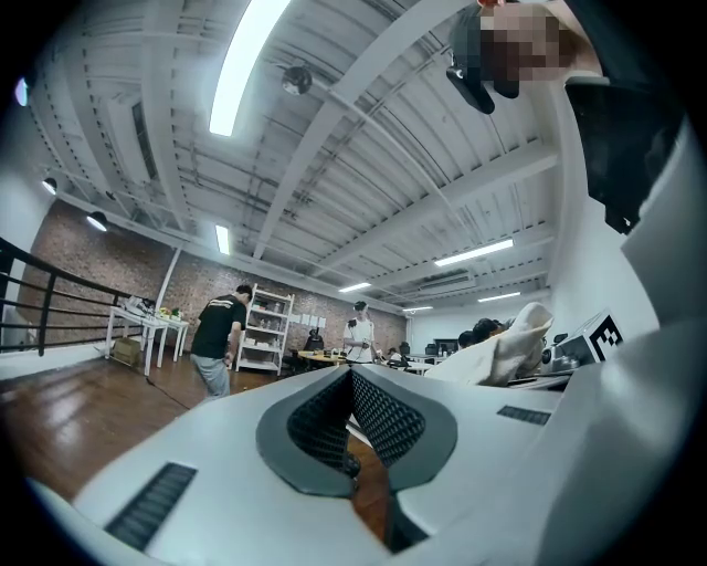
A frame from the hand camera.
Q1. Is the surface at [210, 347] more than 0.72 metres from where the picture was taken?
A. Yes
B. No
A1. A

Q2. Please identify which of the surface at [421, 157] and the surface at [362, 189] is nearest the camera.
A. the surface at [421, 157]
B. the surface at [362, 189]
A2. A

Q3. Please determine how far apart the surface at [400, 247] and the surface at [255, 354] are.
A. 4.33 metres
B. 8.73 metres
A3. A

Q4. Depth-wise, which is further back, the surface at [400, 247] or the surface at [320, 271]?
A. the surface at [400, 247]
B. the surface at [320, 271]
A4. B

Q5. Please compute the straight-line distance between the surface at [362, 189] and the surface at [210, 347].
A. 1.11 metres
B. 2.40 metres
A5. B

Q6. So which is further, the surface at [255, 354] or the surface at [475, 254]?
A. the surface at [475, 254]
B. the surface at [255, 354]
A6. B

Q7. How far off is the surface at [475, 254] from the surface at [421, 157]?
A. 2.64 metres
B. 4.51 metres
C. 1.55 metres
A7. C

